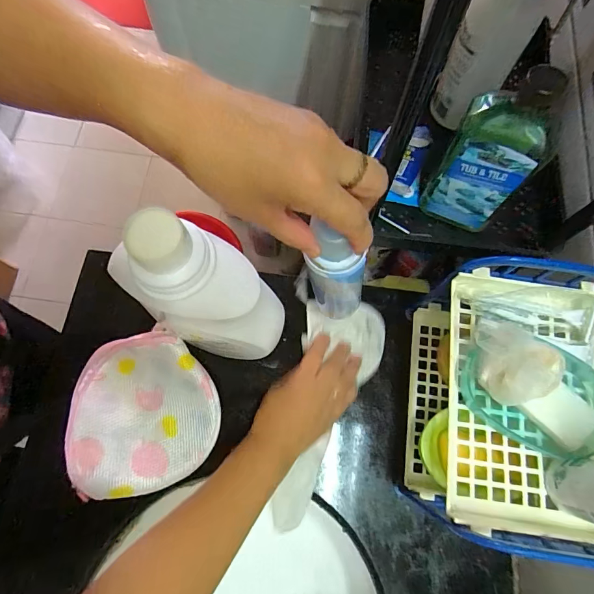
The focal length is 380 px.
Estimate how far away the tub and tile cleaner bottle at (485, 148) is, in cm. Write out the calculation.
Edges: (546, 64), (459, 227)
Actual span ≈ 17.3 cm
Span in pixels = √((546 − 459)² + (227 − 64)²) = 185 px
Distance = focal length × actual span / span in pixels = 380 × 17.3 / 185 = 35.5 cm
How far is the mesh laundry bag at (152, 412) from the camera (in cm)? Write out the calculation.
Edges: (156, 324), (155, 491)
Actual span ≈ 19.3 cm
Span in pixels = √((156 − 155)² + (491 − 324)²) = 167 px
Distance = focal length × actual span / span in pixels = 380 × 19.3 / 167 = 43.9 cm
